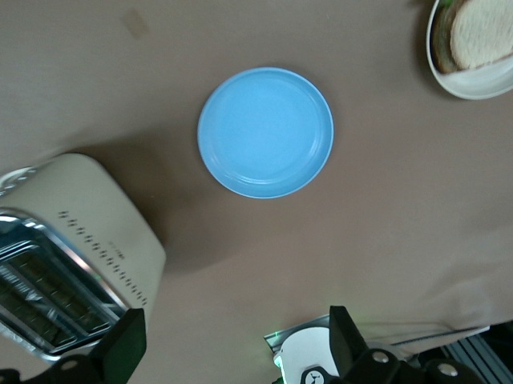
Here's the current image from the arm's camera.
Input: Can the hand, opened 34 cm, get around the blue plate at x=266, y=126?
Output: yes
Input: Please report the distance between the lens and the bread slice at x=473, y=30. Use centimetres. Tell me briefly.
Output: Its depth is about 41.3 cm.
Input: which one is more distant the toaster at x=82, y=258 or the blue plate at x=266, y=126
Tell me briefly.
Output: the blue plate
